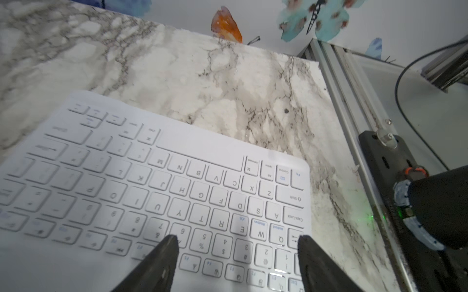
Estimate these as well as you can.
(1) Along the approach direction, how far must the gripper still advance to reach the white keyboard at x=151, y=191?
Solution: 4.5cm
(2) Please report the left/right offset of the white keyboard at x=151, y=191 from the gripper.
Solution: 7.1cm to the left
